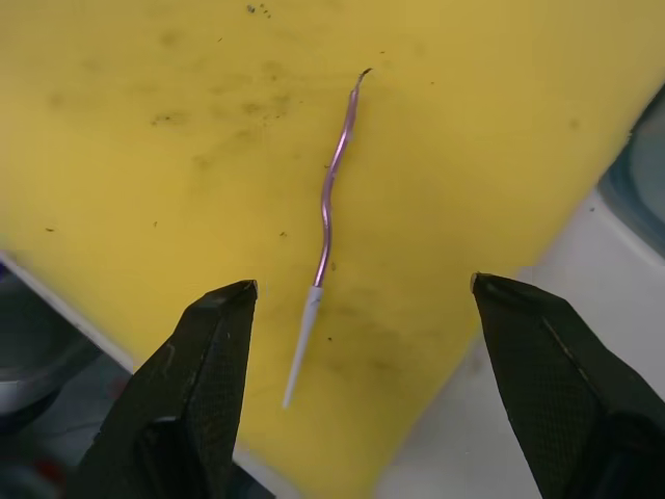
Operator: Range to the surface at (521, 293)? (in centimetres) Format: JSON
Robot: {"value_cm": 8.3}
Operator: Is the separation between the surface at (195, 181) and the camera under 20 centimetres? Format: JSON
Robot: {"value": true}
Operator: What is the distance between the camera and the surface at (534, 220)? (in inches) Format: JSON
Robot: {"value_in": 6.1}
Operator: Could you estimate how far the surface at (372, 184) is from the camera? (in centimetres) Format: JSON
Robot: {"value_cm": 15.1}
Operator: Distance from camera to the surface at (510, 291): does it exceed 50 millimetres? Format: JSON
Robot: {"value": true}
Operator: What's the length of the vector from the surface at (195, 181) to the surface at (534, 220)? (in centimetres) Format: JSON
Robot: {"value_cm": 12.8}
